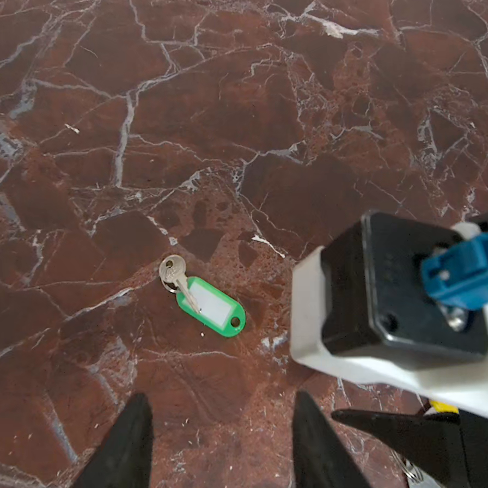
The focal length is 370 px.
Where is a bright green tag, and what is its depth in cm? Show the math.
Pixel: (220, 316)
Edges: (190, 292), (243, 327)
Apparent size = √((243 - 190)² + (327 - 292)²) = 64 px
Physical size ≈ 4.0 cm
Depth = focal length · physical size / apparent size = 370 · 4.0 / 64 = 23.1 cm
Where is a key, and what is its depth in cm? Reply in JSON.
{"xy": [174, 266], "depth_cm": 24.7}
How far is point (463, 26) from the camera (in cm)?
43.5
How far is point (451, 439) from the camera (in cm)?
13.4
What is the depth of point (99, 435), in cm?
20.4
